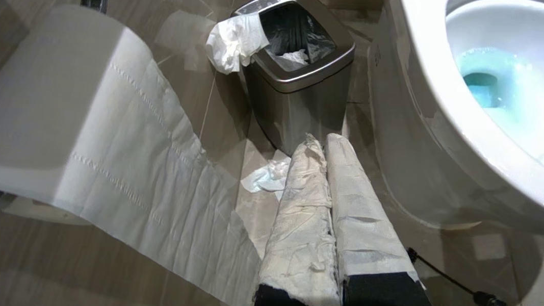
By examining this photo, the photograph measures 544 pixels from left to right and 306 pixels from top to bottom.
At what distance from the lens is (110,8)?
307 mm

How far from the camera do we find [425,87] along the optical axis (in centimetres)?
38.6

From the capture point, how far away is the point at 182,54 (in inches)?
18.11

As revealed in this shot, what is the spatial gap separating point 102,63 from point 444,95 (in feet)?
1.134

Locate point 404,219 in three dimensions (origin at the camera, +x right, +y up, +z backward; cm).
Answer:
(29.3, -14.5, -69.8)

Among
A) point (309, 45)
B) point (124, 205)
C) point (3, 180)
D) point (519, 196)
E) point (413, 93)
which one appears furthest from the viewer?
point (309, 45)

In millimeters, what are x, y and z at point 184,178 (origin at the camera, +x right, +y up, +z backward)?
(-65, -19, -249)

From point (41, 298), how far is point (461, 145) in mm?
404

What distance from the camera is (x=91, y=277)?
29.0 cm

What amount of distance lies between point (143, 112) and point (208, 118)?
1.251ft

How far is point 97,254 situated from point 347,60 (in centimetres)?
46.9

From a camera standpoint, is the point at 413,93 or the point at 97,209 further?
the point at 413,93

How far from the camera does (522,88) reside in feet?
1.766

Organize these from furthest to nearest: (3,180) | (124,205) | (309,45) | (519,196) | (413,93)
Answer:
(309,45)
(413,93)
(519,196)
(124,205)
(3,180)

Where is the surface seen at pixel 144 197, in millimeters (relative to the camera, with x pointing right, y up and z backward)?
(-77, -27, -204)

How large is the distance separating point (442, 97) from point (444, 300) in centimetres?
45.6

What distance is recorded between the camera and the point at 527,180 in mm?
305

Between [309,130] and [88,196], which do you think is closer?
[88,196]

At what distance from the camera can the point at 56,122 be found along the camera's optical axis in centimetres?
15.4

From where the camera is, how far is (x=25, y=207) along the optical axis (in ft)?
0.521

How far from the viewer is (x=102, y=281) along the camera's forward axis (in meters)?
0.306

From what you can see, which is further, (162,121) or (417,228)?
(417,228)

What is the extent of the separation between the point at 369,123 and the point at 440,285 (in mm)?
406
